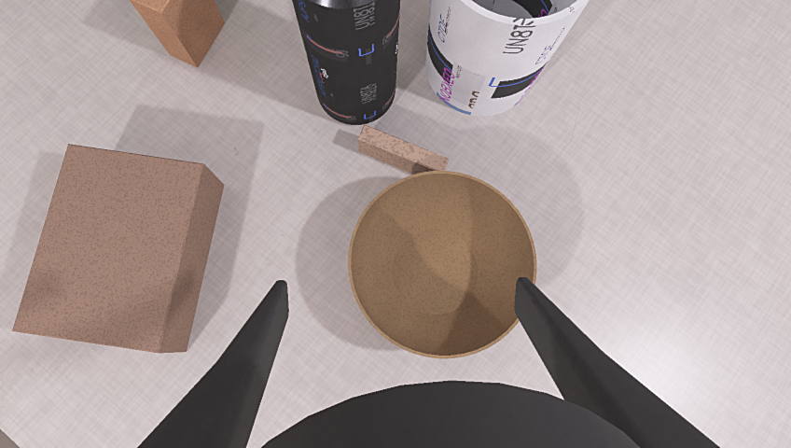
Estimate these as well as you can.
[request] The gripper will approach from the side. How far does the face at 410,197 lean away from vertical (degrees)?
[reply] Around 27°.
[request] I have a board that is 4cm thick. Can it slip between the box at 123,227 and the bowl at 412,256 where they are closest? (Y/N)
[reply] Y.
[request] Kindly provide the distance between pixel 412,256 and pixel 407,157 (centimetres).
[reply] Around 6cm.
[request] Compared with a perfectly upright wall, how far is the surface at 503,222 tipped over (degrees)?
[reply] Around 22°.
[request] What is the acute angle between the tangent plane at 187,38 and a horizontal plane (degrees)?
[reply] Around 90°.
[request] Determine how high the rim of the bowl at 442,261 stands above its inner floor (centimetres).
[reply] Around 4cm.
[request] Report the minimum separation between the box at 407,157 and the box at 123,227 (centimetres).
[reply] Around 9cm.
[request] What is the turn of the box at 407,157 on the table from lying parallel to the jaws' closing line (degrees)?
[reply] Around 24°.
